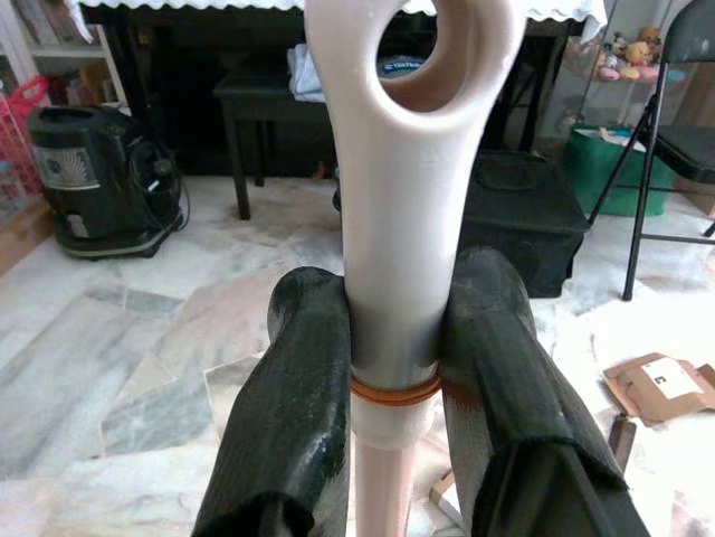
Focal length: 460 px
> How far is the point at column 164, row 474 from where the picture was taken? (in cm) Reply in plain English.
About 83.1 cm from the camera.
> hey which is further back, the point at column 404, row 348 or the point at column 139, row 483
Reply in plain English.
The point at column 139, row 483 is deeper.
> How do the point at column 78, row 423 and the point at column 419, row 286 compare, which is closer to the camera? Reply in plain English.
The point at column 419, row 286 is nearer.
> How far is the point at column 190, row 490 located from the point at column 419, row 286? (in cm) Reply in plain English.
I get 88.9 cm.
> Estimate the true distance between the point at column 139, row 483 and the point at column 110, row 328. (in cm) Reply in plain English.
Around 43.1 cm.
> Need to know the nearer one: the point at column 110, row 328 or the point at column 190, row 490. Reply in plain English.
That would be the point at column 190, row 490.
